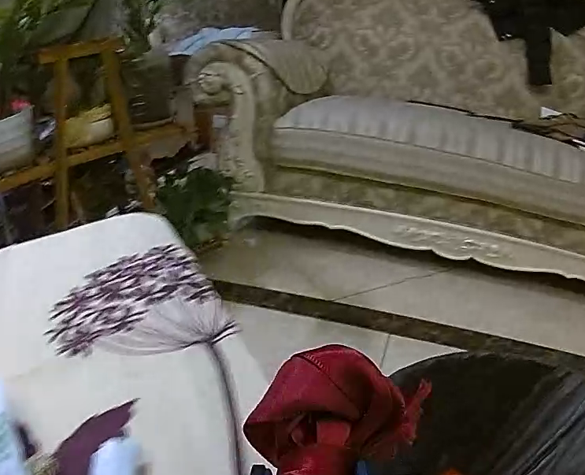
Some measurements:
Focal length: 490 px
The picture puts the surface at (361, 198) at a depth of 156 centimeters.
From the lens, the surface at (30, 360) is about 24 centimeters away.
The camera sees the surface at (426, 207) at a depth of 150 centimeters.
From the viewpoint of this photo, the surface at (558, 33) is 170 centimeters away.
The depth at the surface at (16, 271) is 33 centimeters.
